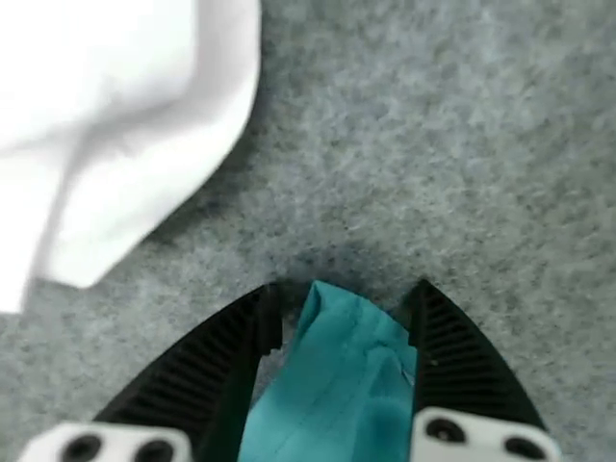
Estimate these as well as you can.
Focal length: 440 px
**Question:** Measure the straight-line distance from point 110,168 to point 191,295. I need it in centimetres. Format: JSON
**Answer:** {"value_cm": 5.6}

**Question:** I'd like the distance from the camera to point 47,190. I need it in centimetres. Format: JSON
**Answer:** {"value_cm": 7.3}

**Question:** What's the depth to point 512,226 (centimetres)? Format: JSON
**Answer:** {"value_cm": 11.0}

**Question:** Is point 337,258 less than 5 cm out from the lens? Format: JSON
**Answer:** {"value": false}

